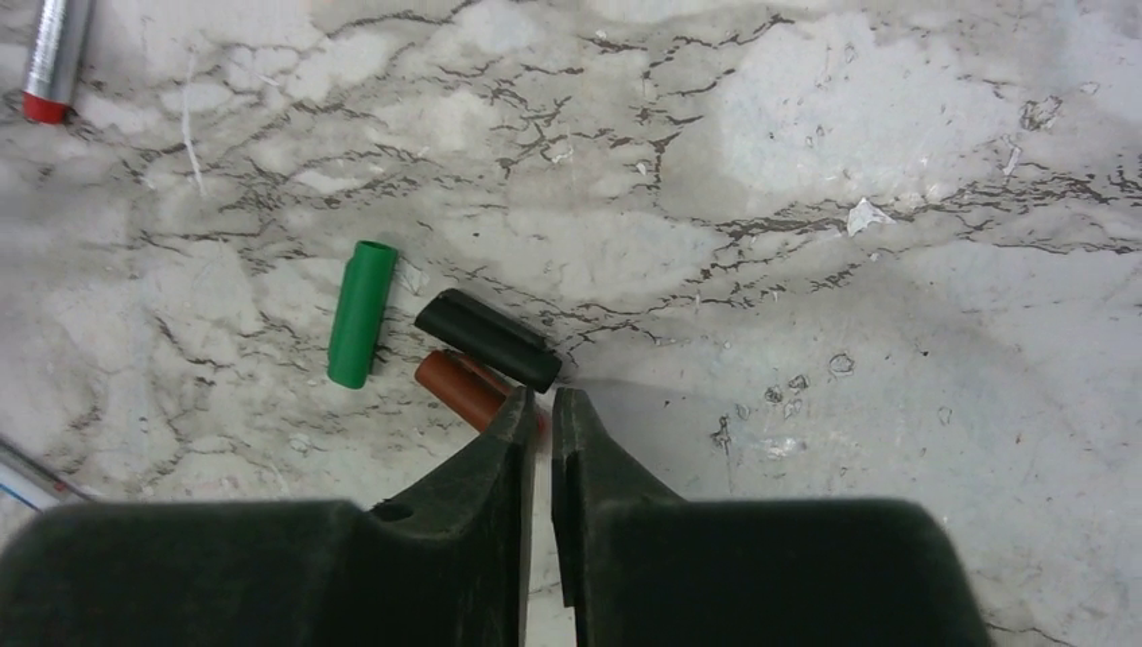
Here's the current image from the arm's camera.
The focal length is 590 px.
From this photo, how wide is the green cap, in inches? -> 0.5 inches
Could you tell me how long the green cap is in the real world, in inches? -> 1.7 inches
Looking at this photo, what's the depth of the green cap, in inches? -> 6.4 inches
